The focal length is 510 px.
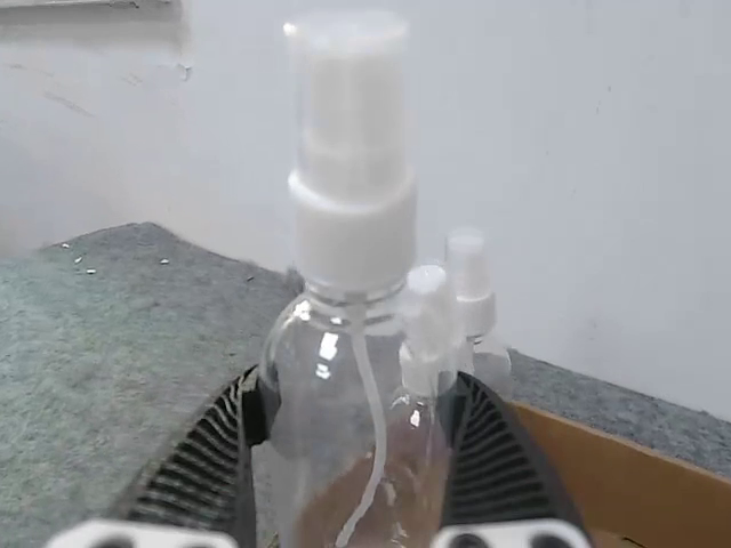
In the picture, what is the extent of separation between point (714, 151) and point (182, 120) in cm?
45.4

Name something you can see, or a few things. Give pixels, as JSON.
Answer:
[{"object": "capped bottle", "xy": [348, 275]}]

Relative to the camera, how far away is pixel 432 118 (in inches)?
14.17

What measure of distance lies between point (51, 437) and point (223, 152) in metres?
0.296

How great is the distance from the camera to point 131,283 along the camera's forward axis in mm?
477

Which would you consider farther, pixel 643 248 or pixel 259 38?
pixel 259 38

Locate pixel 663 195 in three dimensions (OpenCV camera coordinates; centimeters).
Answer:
(16.4, -4.5, 29.6)

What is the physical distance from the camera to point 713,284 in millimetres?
297

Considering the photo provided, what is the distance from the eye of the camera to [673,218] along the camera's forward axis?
0.297 meters

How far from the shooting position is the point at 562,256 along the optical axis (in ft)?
1.120

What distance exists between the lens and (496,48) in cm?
32.1

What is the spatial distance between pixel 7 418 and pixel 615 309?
1.255 ft

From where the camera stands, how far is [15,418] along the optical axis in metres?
0.310

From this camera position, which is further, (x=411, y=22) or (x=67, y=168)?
(x=67, y=168)

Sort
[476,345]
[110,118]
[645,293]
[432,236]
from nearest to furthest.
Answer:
[476,345] → [645,293] → [432,236] → [110,118]

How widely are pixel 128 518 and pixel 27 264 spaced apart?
1.775ft

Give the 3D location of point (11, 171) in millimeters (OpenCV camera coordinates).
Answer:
(-552, -156, 779)

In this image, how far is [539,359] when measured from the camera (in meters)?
0.377
